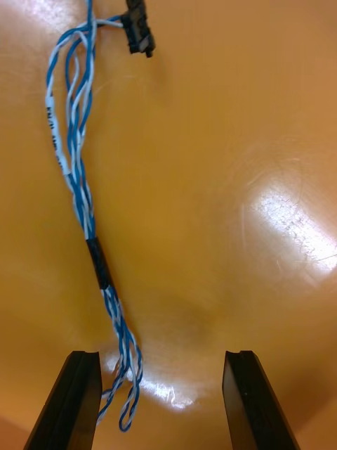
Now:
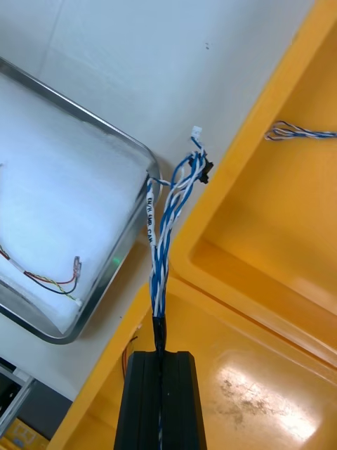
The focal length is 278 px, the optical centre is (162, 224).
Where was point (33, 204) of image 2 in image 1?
out of view
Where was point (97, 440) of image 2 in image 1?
out of view
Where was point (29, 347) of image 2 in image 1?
out of view
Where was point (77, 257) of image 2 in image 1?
out of view
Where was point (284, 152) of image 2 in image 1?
out of view
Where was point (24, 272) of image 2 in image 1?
out of view
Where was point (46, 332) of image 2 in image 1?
out of view
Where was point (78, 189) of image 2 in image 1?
out of view
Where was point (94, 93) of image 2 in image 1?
out of view
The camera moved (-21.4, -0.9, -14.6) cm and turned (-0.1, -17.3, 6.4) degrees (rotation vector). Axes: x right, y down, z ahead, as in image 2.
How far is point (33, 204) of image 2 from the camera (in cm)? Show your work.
Match in image 1: out of view, so can't triangulate
Depth ≈ 31.0 cm
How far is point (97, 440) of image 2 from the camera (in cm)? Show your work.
Match in image 1: out of view, so can't triangulate
Depth ≈ 36.3 cm
